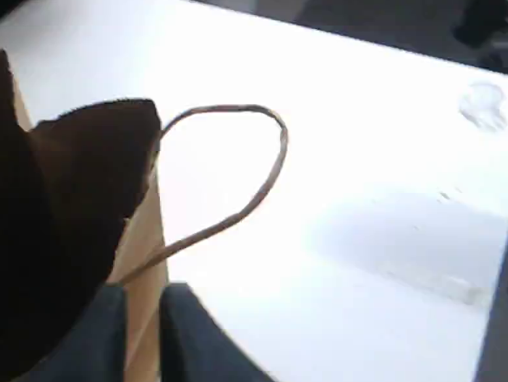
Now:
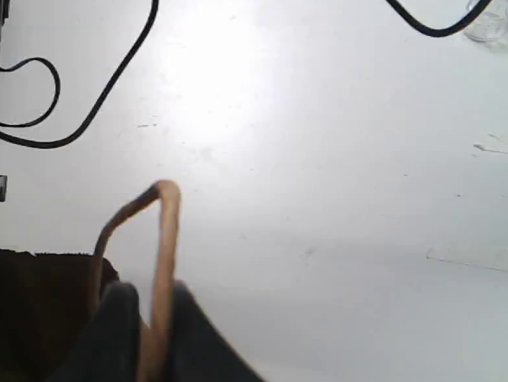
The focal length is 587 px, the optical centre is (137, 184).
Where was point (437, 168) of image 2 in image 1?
[402, 202]
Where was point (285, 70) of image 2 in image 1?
[299, 102]
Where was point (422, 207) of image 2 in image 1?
[381, 228]
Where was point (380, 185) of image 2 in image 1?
[351, 204]
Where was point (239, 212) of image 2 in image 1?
[227, 197]
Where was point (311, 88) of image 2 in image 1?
[316, 121]
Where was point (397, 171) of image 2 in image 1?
[368, 197]
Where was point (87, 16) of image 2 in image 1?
[145, 26]
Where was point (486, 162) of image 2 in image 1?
[445, 207]
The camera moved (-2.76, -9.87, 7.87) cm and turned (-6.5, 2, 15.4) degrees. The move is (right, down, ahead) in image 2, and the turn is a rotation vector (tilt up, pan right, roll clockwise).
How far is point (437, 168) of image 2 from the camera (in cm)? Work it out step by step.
Match in image 1: (402, 202)
Lens distortion: small
Without the rotation = (402, 202) rotated by (6.5, -2, -15.4) degrees = (367, 68)
Disparity in y = 68 − 168 = -100 px
Pixels from centre = 68 − 184 = -116 px
Depth = (focal length × move down − pixels from centre × move ahead) ÷ disparity = (587 × (-9.87) − (-116) × 7.87) ÷ (-100) = (-5793.69 − (-912.92)) ÷ (-100) = -4880.77 ÷ (-100) = 48.8 cm
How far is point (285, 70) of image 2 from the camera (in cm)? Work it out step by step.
Match in image 1: (299, 102)
Lens distortion: small
Without the rotation = (299, 102) rotated by (6.5, -2, -15.4) degrees = (244, -4)
Disparity in y = -4 − 70 = -74 px
Pixels from centre = -4 − 184 = -188 px
Depth = (focal length × move down − pixels from centre × move ahead) ÷ disparity = (587 × (-9.87) − (-188) × 7.87) ÷ (-74) = (-5793.69 − (-1479.56)) ÷ (-74) = -4314.13 ÷ (-74) = 58.3 cm
